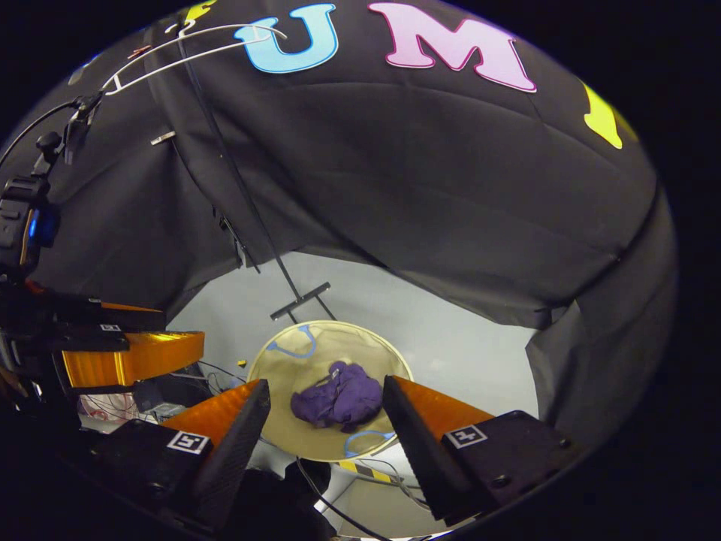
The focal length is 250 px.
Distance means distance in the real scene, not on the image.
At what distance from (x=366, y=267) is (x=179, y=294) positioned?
0.973 m

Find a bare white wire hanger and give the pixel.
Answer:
(177, 49)

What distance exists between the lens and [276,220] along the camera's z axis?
101.4 centimetres

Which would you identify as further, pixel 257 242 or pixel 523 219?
pixel 257 242

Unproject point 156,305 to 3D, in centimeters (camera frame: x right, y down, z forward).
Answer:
(-103.0, 20.1, 88.8)

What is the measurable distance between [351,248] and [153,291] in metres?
1.002

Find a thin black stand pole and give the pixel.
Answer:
(245, 194)

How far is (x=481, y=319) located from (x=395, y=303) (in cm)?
37.1

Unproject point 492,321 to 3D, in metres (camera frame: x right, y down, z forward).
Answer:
(0.543, 0.223, 0.852)

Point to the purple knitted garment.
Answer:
(339,394)

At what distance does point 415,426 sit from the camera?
84 mm

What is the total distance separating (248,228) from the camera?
1.103 metres

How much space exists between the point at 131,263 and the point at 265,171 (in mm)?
748

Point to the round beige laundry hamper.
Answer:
(319, 353)

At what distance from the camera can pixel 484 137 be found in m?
0.411

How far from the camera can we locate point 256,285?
42.66 inches

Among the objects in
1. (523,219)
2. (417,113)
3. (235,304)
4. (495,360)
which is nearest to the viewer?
(417,113)

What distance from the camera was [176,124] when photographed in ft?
1.770

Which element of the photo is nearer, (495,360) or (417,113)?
(417,113)

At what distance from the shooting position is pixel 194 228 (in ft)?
3.043

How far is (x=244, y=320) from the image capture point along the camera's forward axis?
3.155 feet
